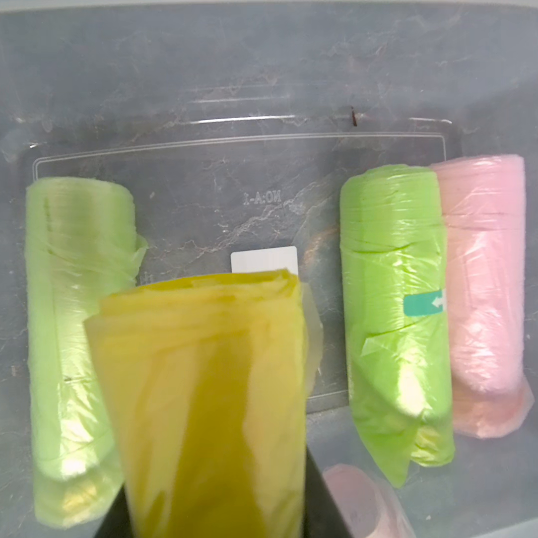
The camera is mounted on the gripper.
Prompt: Longest visible extent of the brighter green roll at pixel (395,317)? (in cm)
Response: 15.4cm.

Prompt: Which of the two, the pale green roll at pixel (69,342) or the brighter green roll at pixel (395,317), is further from the camera?
Response: The brighter green roll.

Prompt: Not the pixel distance, the real one: how far is the brighter green roll at pixel (395,317) from the white sticker at pixel (263,255)? (in cm)
Response: 7.6cm.

Prompt: The pink roll at pixel (482,291) — depth? (in cm)
Response: 17.5cm.

